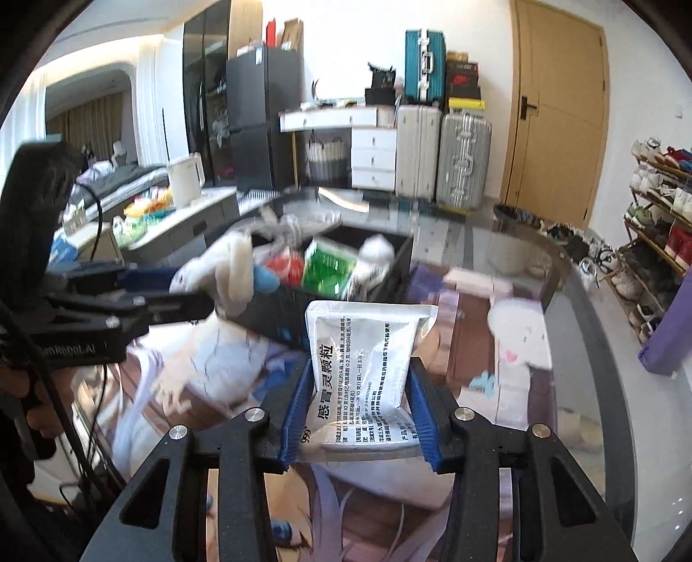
[request] Please report the distance between the lens and the surface at (203, 166).
1. 1.169 m
2. 4.758 m
3. 2.358 m
[reply] 3. 2.358 m
[request] what is distance of the surface at (170, 276) to the camera
1. 0.089 m
2. 0.167 m
[reply] 2. 0.167 m
[request] I'd like the distance from the camera to the surface at (453, 323).
1. 0.259 m
2. 0.485 m
3. 0.074 m
4. 0.138 m
[reply] 1. 0.259 m
[request] the surface at (552, 154) further from lens than the surface at (513, 230)
1. Yes
2. No
[reply] 1. Yes
[request] For the surface at (508, 118) and the surface at (257, 447), which is farther from the camera?
1. the surface at (257, 447)
2. the surface at (508, 118)
[reply] 2. the surface at (508, 118)
